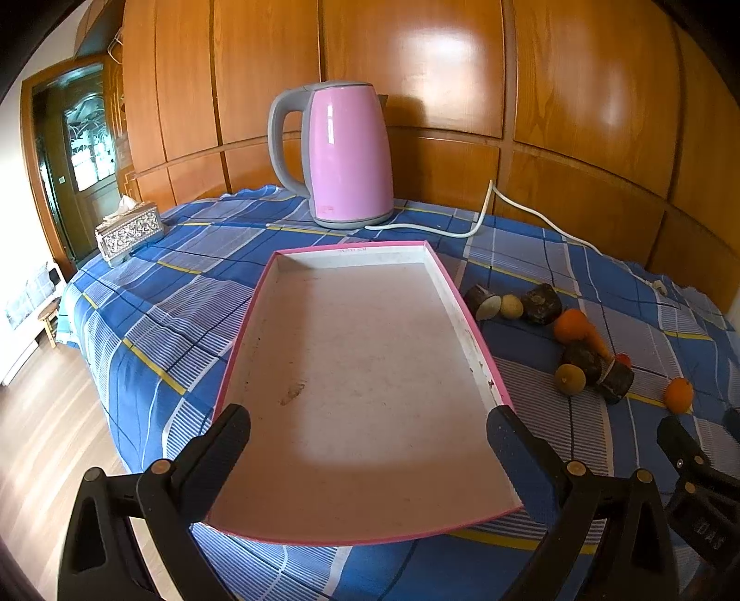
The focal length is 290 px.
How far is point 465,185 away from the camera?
495 millimetres

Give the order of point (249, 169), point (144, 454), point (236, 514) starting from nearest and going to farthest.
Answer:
point (236, 514) → point (144, 454) → point (249, 169)

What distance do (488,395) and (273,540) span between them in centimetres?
16.7

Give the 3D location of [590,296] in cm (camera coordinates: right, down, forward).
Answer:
(30.9, -3.5, 30.5)

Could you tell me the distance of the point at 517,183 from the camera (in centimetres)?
44.6

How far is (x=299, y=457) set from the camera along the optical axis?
0.17m

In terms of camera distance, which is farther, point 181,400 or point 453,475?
point 181,400

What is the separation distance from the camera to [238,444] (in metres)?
0.09

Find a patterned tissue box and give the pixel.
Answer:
(129,234)

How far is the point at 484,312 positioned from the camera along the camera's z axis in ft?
0.85

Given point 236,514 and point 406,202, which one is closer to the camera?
point 236,514

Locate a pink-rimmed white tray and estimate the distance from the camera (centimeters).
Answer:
(467, 319), 22.3 centimeters

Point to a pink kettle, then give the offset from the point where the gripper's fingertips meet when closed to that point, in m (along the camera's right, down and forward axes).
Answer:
[344, 153], offset (-0.034, -0.283, 0.233)

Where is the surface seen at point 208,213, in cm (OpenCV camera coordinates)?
(-40.9, -27.9, 61.2)

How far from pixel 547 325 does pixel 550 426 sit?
129 millimetres

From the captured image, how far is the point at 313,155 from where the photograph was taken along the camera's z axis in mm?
373

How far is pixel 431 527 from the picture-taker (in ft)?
0.42

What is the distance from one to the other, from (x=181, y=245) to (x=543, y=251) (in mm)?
671

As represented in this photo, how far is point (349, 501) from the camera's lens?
5.63 inches

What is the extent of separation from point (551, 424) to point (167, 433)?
31.0 centimetres
